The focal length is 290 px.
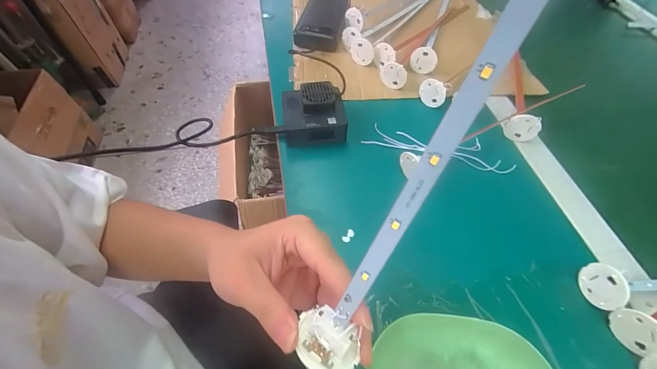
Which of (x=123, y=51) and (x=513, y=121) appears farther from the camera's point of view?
(x=123, y=51)

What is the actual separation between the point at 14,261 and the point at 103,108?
1757 millimetres

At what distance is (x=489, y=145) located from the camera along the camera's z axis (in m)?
0.375

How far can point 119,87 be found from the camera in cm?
165.8

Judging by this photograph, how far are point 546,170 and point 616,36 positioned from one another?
0.480m

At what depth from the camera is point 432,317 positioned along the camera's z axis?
235 millimetres

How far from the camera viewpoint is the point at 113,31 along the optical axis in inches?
69.86

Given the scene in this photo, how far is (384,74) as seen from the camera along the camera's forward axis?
1.395ft

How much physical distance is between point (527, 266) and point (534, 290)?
22 millimetres

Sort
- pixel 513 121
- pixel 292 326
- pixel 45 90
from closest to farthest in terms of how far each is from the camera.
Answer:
1. pixel 292 326
2. pixel 513 121
3. pixel 45 90

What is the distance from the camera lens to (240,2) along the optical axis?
7.951 feet

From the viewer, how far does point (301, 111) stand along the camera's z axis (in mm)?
360

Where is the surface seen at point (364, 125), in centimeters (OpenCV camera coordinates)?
(4.8, -7.8, 38.8)

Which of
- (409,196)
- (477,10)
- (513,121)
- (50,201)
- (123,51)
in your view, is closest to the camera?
(409,196)

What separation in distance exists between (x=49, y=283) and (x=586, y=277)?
453mm

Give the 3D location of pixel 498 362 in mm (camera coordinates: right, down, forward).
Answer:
(136, 143, 235)

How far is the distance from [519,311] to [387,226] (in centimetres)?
22.5

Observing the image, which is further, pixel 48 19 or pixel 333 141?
pixel 48 19

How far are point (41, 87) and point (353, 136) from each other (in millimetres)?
1404

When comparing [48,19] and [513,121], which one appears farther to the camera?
[48,19]

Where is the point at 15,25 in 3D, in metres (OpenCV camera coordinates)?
(-1.306, -0.662, 1.225)

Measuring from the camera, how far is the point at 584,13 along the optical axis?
638 millimetres

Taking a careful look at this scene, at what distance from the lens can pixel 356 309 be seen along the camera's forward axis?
0.498 ft
